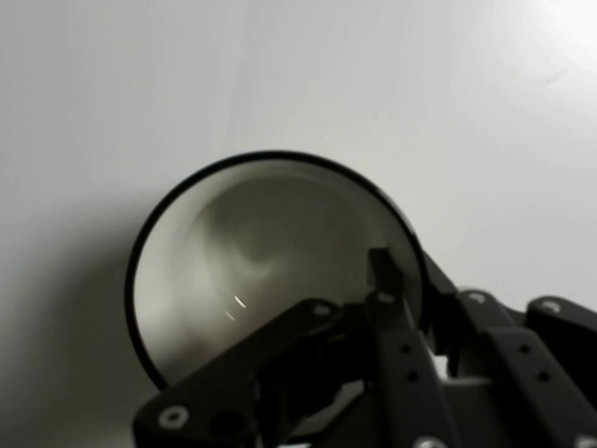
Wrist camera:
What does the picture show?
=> A black gripper is at the rim of a white, black-rimmed cup-like container on a pale surface.
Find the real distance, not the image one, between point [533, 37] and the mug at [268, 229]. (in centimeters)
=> 15.1
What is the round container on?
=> A plain, pale surface.
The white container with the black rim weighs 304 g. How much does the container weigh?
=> The container weighs 304 g.
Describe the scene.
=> A round white container with a black rim is seen from above on a plain, pale surface. A black gripper with visible screws reaches in from the lower right, with one finger inside the rim. A soft shadow falls on the left and the surface is brightest at the upper right.
